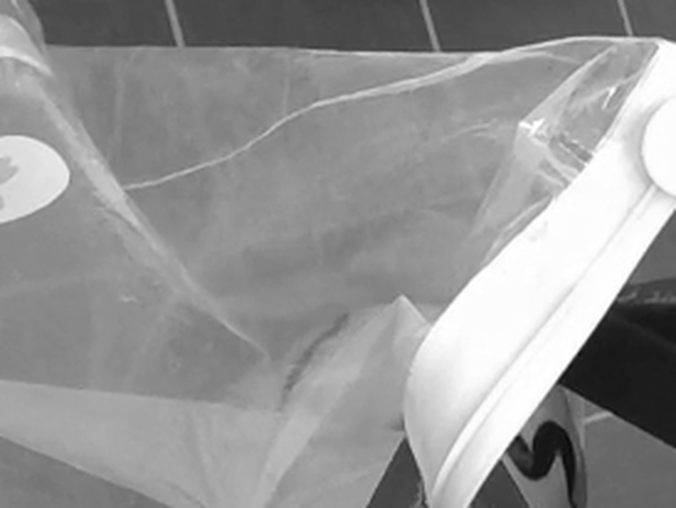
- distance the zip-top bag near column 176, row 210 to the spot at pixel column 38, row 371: 0.08 m
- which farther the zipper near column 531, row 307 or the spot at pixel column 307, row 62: the spot at pixel column 307, row 62
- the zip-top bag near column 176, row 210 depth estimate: 0.38 m
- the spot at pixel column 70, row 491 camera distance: 0.35 m
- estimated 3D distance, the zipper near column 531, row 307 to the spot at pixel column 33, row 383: 0.27 m
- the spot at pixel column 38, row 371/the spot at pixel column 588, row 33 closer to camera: the spot at pixel column 38, row 371
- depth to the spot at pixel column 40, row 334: 0.36 m
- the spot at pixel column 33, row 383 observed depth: 0.35 m
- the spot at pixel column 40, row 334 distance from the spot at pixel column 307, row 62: 0.15 m
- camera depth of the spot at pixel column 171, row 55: 0.40 m
